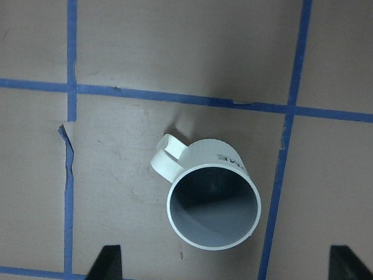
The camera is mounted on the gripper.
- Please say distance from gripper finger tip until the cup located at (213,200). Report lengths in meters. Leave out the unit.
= 0.232
